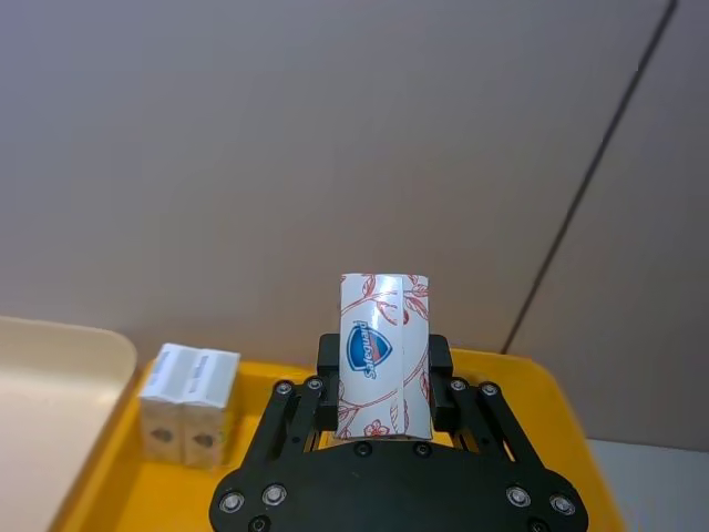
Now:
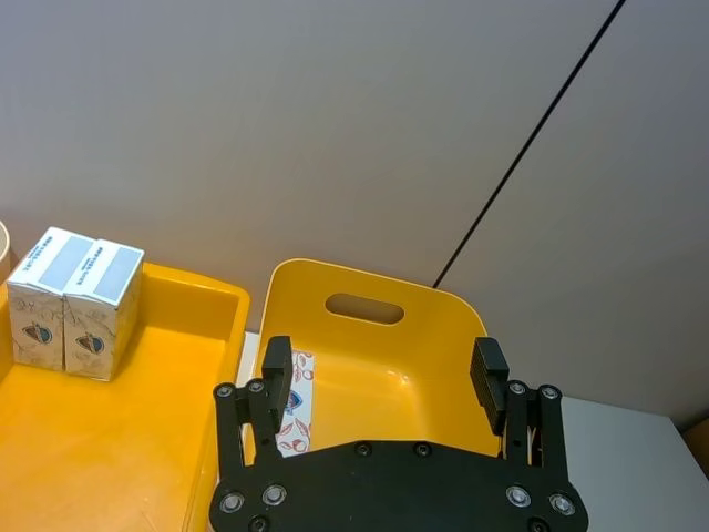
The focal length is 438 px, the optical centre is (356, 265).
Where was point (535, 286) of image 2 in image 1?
[602, 341]
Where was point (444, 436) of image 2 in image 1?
hidden
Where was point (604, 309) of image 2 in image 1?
[683, 355]
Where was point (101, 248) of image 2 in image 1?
[205, 357]
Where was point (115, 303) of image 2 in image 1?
[221, 405]
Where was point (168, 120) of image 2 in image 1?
[249, 246]
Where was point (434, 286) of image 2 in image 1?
[502, 352]
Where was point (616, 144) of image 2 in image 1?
[653, 205]
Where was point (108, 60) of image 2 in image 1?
[200, 210]
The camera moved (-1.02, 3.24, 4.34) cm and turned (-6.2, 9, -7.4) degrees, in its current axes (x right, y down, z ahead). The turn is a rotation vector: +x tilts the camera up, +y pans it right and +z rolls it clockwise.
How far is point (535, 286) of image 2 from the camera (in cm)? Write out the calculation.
Match in image 1: (602, 341)
Lens distortion: small
Without the rotation = (602, 341) rotated by (6.2, -9, 7.4) degrees = (508, 314)
Disparity in y = 314 - 286 = 28 px
Pixels from centre = 314 - 265 = 49 px
Depth = (focal length * move down - pixels from centre * move ahead) / disparity = (438 * 3.24 - 49 * 4.34) / 28 = (1419.12 - 212.66) / 28 = 1206.46 / 28 = 43.1 cm
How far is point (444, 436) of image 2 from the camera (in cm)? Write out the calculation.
Match in image 1: hidden, so can't triangulate
Depth ≈ 41.8 cm
